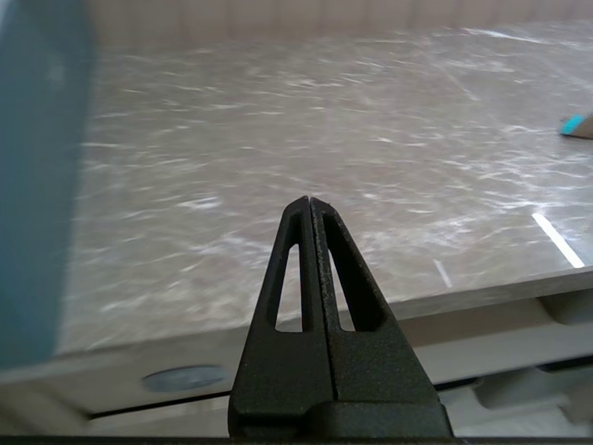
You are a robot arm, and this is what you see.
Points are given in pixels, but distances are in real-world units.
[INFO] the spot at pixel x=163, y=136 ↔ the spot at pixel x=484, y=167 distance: 378 millimetres
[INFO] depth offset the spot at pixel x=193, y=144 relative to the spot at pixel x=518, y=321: -361 millimetres
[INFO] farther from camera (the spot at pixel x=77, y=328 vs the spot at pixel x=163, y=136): the spot at pixel x=163, y=136
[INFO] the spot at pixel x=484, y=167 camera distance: 478 millimetres
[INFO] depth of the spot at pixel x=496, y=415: 1134 millimetres
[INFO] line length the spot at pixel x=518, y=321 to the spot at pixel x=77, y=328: 820 millimetres
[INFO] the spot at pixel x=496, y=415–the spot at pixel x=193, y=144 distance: 1129 millimetres
